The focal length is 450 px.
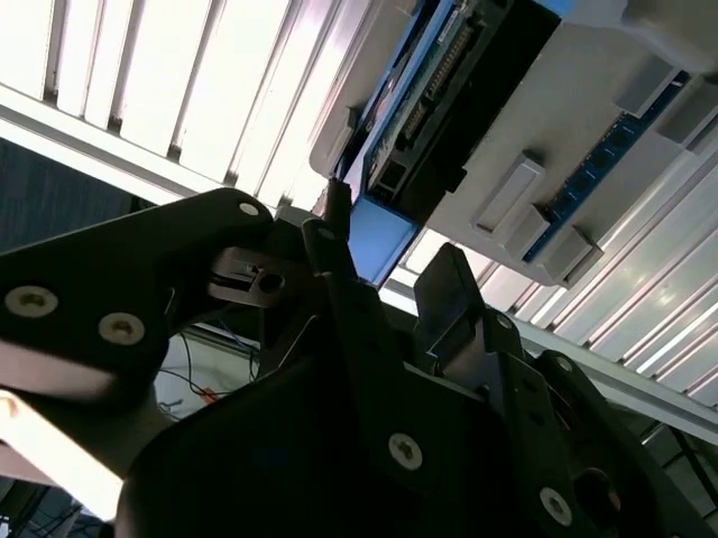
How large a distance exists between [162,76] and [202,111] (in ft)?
0.10

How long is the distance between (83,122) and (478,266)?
286 mm

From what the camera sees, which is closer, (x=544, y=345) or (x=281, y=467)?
(x=281, y=467)

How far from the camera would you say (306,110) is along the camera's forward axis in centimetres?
27.5

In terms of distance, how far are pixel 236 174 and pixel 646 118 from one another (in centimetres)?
25.0

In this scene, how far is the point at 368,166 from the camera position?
15.3cm

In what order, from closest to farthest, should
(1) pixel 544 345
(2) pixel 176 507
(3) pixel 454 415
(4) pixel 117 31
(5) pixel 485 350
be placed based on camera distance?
1. (2) pixel 176 507
2. (3) pixel 454 415
3. (5) pixel 485 350
4. (4) pixel 117 31
5. (1) pixel 544 345

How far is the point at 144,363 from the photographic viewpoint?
6.3cm

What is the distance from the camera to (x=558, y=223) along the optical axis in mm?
277

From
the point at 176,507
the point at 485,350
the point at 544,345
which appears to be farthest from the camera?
the point at 544,345

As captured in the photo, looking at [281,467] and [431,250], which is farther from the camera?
[431,250]

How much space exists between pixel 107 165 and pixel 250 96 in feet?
0.37

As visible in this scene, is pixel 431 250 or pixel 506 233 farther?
pixel 431 250

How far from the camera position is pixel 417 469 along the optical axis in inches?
2.45

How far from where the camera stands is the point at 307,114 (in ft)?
0.91

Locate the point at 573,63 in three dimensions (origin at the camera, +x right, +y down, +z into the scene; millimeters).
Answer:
(123, -116, 250)

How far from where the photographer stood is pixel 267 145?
11.33 inches

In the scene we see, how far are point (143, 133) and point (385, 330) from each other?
26.6 cm

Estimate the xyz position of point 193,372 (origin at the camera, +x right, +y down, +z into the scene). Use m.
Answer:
(-0.495, 0.321, 1.336)

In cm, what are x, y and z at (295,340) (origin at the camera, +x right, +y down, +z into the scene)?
(-1.3, 1.6, 9.5)

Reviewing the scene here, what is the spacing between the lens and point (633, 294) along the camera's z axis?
0.34 meters

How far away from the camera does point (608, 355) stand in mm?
376

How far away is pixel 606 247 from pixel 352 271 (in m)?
0.28
